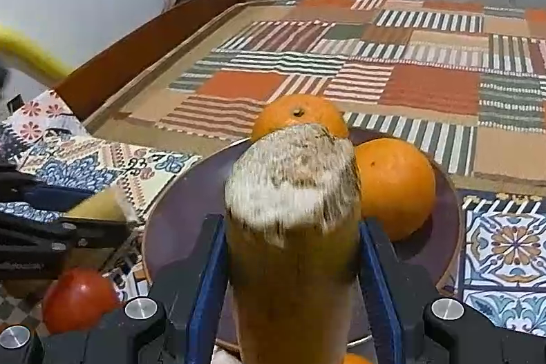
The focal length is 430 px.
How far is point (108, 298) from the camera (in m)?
0.201
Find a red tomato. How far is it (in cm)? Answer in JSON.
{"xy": [80, 295], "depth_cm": 19.2}
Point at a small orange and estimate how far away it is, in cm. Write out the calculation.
Pixel: (295, 108)
Endpoints: (257, 117), (341, 115)
Span in pixels = sqrt((341 - 257)^2 + (117 - 115)^2) = 84 px
Physical span: about 5.7 cm
Distance from the camera = focal length * physical span / span in pixels = 430 * 5.7 / 84 = 29.2 cm
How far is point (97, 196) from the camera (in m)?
0.265
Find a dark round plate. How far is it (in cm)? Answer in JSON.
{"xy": [195, 195], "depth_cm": 29.7}
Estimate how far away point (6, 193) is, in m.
0.235
